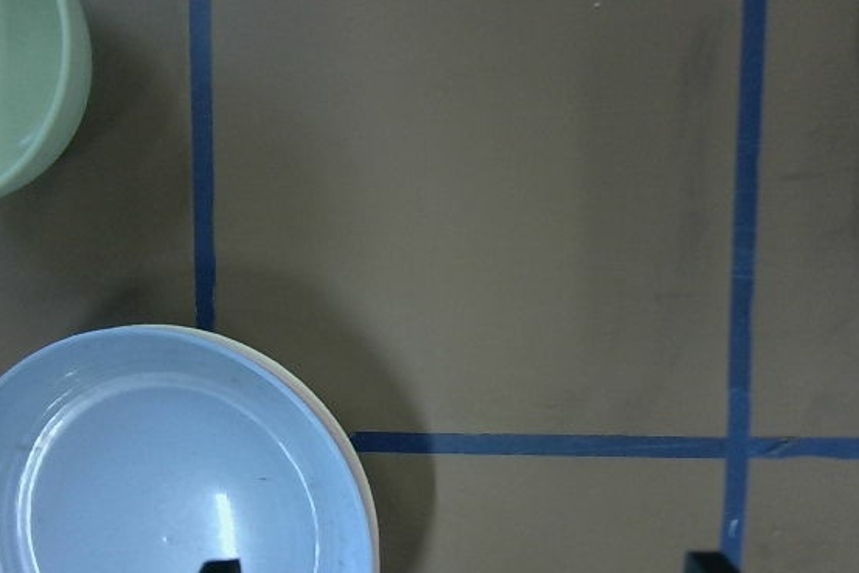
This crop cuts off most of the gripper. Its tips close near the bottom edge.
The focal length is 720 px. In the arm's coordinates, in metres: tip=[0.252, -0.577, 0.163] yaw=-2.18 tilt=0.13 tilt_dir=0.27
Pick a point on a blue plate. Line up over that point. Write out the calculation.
Blue plate: pixel (131, 455)
Where the gripper would land: (472, 426)
Gap right in the picture ≈ -0.160 m
Gap up in the picture ≈ -0.012 m
Picture right, in the arm's axes = (cos(yaw), sin(yaw)) = (cos(-2.18), sin(-2.18)) = (-0.572, -0.820)
Picture up, in the arm's axes = (-sin(yaw), cos(yaw)) = (0.820, -0.572)
Move = gap right × picture right + gap up × picture up = -0.160 × (-0.572, -0.820) + (-0.012) × (0.820, -0.572) = (0.082, 0.138) m
Goal = tip + move = (0.252, -0.577) + (0.082, 0.138) = (0.334, -0.439) m
Distance to move = √(0.082² + 0.138²) = 0.161 m
Already lined up (within 0.02 m)? 0.161 ≥ 0.02, so no
